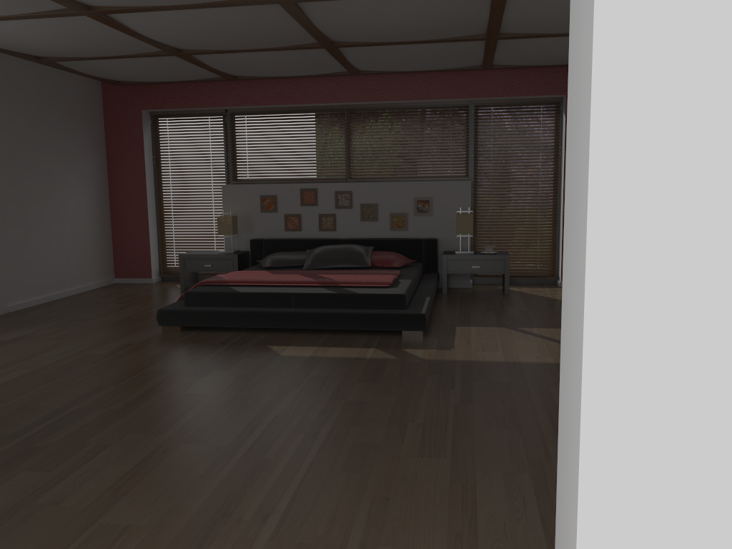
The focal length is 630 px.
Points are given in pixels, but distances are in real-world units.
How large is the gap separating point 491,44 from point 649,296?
5.15 metres

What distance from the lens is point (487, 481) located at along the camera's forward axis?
8.11 feet

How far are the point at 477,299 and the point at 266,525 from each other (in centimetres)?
453

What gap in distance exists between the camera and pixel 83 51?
17.8ft

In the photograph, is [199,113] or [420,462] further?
[199,113]

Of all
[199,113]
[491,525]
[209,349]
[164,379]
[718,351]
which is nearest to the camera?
[718,351]

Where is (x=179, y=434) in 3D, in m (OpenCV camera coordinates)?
(-0.88, 0.76, 2.99)

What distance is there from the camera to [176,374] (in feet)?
13.0

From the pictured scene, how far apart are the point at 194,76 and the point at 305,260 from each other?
2.31 meters

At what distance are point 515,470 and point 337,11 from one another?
3297 millimetres

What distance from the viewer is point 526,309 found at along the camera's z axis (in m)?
5.90

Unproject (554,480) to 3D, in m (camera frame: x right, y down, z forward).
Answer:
(0.74, 0.80, 2.47)

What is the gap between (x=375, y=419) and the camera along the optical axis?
314 centimetres

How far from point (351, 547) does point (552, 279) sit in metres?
5.79

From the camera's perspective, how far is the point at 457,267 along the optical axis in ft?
22.1

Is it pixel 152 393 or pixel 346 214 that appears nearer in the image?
pixel 152 393

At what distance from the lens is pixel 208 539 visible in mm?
2090

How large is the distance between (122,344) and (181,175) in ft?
11.6

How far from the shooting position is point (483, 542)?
2.05 m

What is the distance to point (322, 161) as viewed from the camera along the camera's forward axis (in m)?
7.58

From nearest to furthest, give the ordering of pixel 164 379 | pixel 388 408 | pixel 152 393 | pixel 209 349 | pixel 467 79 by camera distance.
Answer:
pixel 388 408
pixel 152 393
pixel 164 379
pixel 209 349
pixel 467 79

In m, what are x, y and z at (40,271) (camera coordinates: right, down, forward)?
(-3.37, -0.03, 6.55)

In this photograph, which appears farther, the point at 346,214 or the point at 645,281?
the point at 346,214
